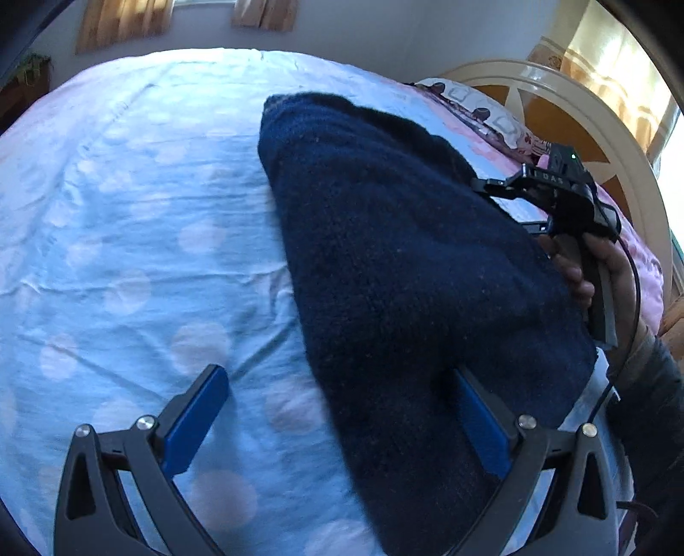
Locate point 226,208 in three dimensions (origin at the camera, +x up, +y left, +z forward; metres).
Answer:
(0.060, 0.076, 0.167)

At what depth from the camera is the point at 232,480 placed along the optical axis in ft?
0.29

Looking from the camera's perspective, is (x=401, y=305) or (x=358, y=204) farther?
(x=358, y=204)

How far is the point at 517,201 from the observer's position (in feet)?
1.33

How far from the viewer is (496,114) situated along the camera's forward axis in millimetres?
658

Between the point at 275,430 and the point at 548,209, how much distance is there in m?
0.30

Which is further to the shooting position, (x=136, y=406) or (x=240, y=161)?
(x=240, y=161)

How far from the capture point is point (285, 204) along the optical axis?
135 millimetres

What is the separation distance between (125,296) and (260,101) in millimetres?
323

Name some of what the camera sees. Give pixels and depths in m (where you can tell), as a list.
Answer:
- dark sleeve [650, 385]
- dark navy knitted sweater [385, 265]: 0.113 m

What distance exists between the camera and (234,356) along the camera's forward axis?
0.393 ft

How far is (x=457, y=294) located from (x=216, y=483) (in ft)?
0.46

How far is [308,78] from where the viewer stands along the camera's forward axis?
43.1cm

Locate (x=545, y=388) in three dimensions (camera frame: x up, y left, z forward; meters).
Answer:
(-0.057, -0.125, 0.110)

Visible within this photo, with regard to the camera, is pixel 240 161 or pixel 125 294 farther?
pixel 240 161

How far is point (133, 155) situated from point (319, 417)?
267 mm

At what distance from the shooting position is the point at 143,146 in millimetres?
175

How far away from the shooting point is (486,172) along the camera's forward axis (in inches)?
16.89
